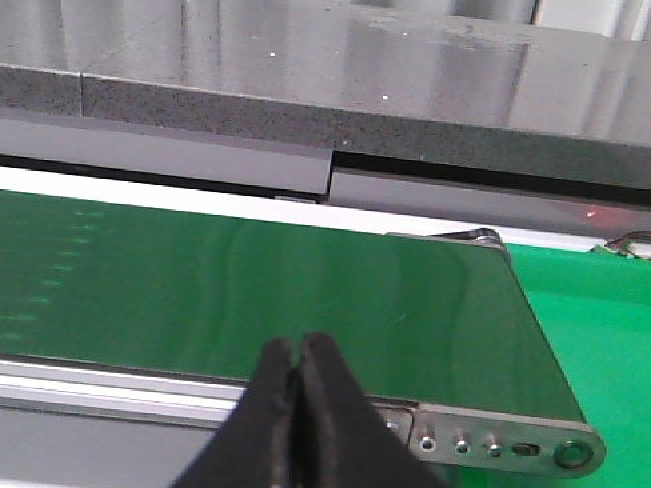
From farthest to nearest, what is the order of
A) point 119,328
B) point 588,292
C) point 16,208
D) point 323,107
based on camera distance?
point 323,107
point 588,292
point 16,208
point 119,328

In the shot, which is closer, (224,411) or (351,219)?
(224,411)

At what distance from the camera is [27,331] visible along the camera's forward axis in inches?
11.34

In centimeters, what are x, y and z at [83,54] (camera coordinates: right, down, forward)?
(-22.4, -17.6, 59.3)

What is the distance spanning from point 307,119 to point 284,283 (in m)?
0.246

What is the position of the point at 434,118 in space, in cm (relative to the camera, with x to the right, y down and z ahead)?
(9.4, -10.9, 56.7)

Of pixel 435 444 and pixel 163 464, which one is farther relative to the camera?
pixel 163 464

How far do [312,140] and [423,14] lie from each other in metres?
0.593

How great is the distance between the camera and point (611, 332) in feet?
1.602

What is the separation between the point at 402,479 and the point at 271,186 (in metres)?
0.541

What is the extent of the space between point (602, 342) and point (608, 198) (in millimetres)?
190

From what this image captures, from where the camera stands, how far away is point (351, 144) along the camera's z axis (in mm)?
571

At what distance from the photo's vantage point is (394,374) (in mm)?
299

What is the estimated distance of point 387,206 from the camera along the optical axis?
61.8 cm

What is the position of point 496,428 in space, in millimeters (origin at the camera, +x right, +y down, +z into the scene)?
(71, 76, 283)

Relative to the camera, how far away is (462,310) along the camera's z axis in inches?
13.91

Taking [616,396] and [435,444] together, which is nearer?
[435,444]

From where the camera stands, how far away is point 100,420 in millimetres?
337

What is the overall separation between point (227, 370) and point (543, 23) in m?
1.020

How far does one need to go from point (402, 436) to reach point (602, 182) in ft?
1.276

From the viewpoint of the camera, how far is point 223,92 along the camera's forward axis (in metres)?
0.554

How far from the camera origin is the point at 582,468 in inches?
11.56

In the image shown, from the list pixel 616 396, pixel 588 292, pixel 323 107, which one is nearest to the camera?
pixel 616 396
